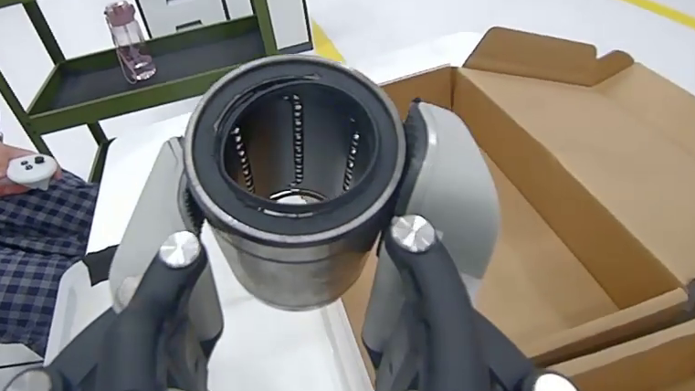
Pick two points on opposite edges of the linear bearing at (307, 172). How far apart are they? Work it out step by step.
Actual span ≈ 5.2 cm
Endpoints: (210, 224), (401, 123)
Span in the image = √((401 − 210)² + (224 − 123)²) = 216 px
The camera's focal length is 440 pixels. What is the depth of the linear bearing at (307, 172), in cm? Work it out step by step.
Depth = focal length × actual span ÷ span in the image = 440 × 5.2 ÷ 216 = 10.6 cm
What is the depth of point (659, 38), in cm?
169.5
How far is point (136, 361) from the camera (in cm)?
6.8
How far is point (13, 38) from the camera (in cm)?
294.2
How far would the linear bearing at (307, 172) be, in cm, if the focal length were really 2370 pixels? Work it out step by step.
Depth = focal length × actual span ÷ span in the image = 2370 × 5.2 ÷ 216 = 57.1 cm
